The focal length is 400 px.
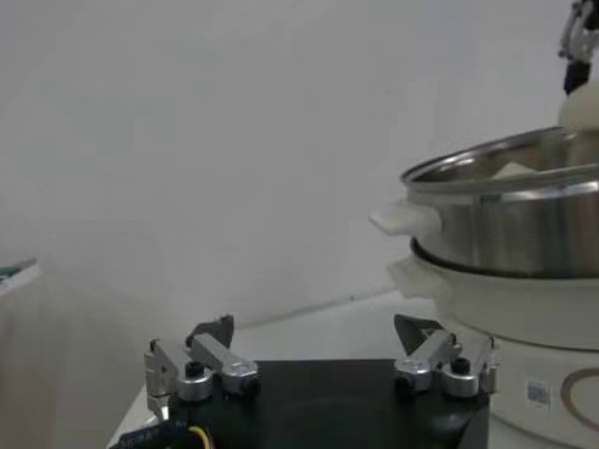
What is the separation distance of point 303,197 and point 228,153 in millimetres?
141

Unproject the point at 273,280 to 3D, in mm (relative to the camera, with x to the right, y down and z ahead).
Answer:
(-45, 96, 696)

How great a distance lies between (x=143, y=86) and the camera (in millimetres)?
629

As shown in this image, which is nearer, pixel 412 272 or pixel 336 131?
pixel 412 272

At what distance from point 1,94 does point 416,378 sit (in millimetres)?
749

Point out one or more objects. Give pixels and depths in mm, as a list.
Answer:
- steamer (559, 219): 253 mm

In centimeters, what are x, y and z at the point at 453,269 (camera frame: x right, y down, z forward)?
(12.3, 3.6, 32.3)

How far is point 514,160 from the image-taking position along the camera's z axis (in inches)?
18.99

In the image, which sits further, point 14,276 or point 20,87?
point 20,87

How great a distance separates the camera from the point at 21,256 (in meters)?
0.671

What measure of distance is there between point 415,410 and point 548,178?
18.7 centimetres

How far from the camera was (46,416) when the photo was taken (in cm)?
72.7

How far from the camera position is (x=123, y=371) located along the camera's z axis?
0.717 meters

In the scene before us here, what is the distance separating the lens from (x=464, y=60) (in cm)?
63.5

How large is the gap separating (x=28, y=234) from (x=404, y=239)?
63.8 centimetres

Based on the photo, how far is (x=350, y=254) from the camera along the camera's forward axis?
692mm

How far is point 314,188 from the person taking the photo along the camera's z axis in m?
0.668
